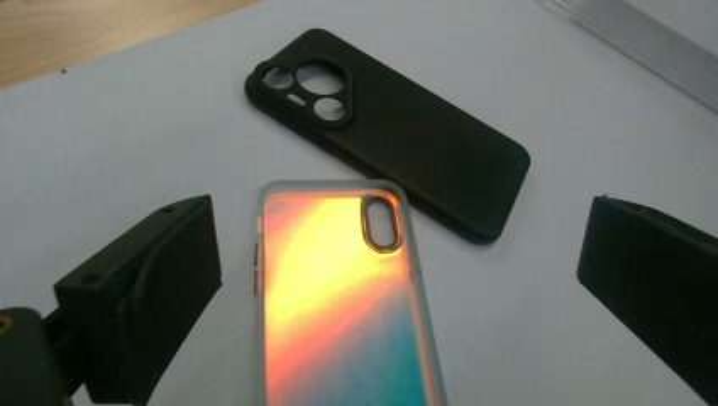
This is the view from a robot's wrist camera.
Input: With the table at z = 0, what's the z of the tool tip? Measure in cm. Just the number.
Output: 7.2
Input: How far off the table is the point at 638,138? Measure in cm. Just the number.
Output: 0.0
